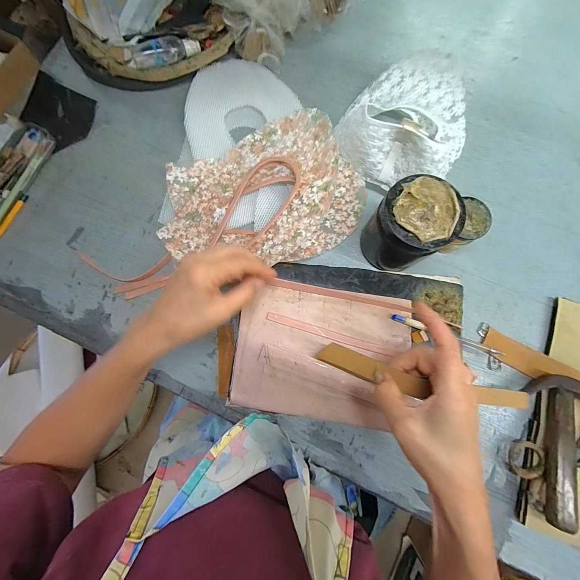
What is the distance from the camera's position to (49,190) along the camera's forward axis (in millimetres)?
432

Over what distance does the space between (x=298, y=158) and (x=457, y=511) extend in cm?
43.8

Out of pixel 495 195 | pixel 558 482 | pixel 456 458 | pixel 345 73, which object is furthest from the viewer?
pixel 345 73

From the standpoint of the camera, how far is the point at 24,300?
0.40 meters

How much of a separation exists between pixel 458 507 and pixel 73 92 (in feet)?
2.51

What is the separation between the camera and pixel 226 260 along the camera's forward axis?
0.26 m

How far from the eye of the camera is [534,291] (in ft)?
1.31

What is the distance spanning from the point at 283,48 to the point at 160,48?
203mm

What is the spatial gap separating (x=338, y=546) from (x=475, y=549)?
4.25 inches

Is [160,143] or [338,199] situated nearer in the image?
[338,199]

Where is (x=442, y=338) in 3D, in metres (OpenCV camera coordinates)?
(0.134, 0.043, 0.236)

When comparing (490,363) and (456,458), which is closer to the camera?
(456,458)

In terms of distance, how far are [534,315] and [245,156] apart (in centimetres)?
49.5

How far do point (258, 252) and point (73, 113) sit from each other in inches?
16.47

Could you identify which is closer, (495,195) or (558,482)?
(558,482)

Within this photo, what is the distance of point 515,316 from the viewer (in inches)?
15.42

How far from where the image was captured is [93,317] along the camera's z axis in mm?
397

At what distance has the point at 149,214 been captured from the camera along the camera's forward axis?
0.42 meters

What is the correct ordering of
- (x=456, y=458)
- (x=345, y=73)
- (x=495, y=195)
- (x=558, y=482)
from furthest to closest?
1. (x=345, y=73)
2. (x=495, y=195)
3. (x=558, y=482)
4. (x=456, y=458)

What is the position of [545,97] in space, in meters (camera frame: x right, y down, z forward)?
(0.442, -0.334, 0.460)

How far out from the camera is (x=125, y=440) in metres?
0.57

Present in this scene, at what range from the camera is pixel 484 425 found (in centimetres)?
36.5

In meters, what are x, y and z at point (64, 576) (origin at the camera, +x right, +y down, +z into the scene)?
(-0.148, 0.187, 0.173)
